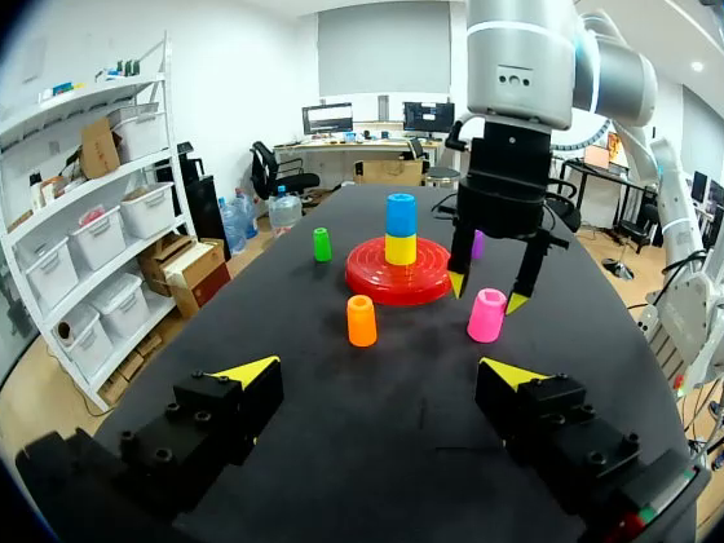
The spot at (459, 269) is 8.3 cm above the work surface.
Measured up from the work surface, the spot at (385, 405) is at 0.0 cm.
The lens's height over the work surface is 23.2 cm.
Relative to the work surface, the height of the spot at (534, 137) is 23.1 cm.
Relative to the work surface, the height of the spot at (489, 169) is 20.0 cm.
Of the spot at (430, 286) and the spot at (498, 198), the spot at (430, 286) is lower.
